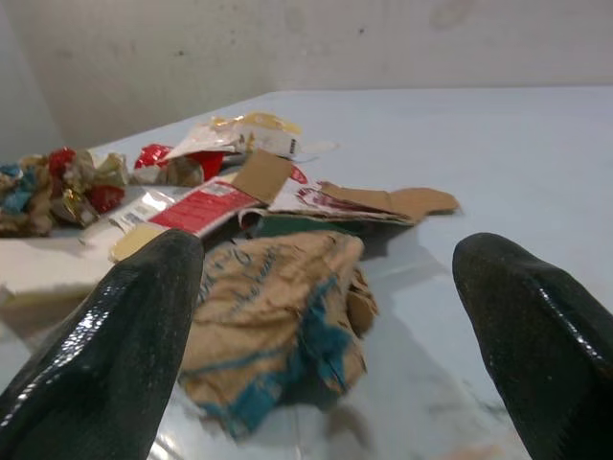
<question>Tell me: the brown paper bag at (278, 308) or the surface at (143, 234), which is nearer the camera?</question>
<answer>The brown paper bag at (278, 308).</answer>
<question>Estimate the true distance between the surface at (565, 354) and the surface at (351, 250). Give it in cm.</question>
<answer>10.4 centimeters.</answer>
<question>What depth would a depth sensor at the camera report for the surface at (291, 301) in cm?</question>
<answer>17.9 centimeters.</answer>
